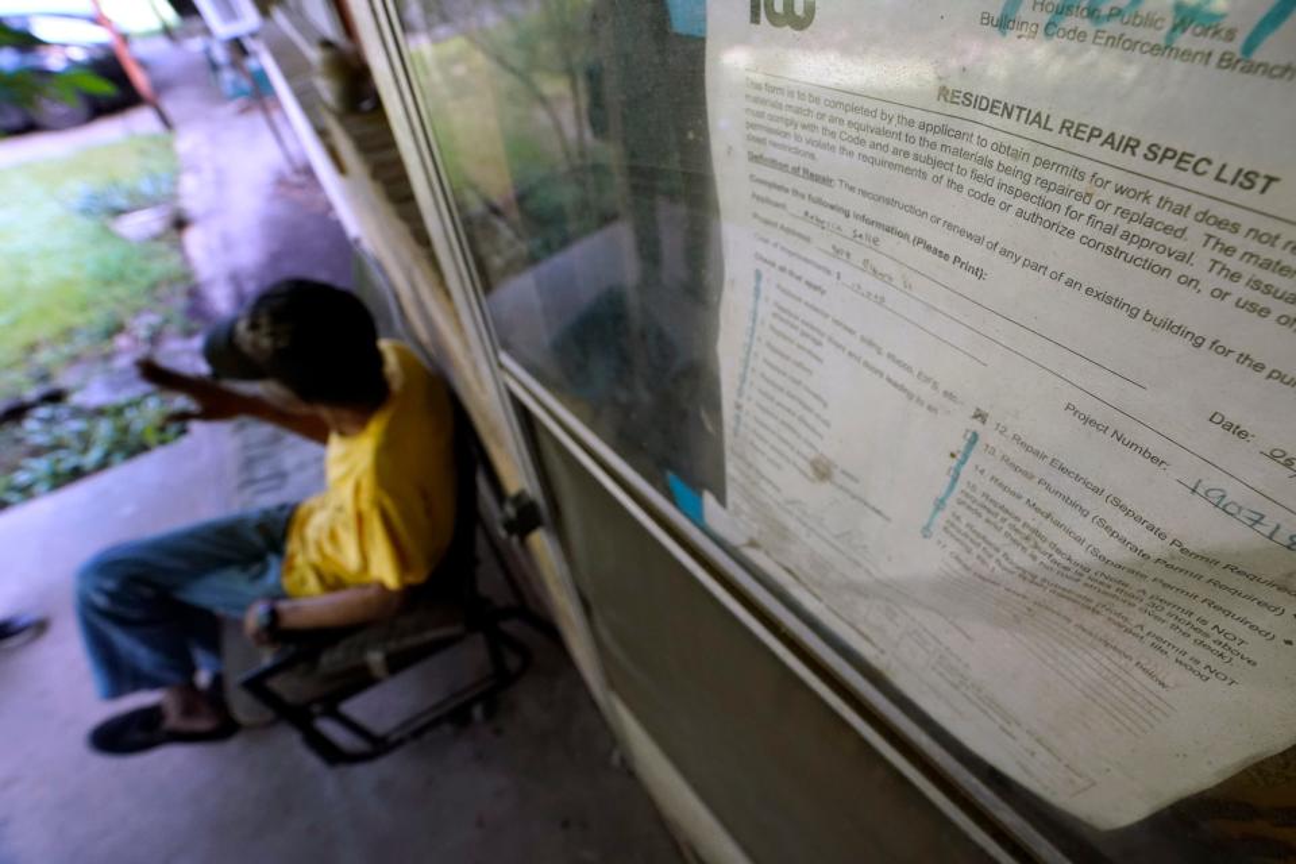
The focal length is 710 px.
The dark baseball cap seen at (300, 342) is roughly 0.163 meters across.
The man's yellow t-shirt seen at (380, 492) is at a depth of 1.034 meters.
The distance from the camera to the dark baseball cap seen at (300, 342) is 1.002 meters.
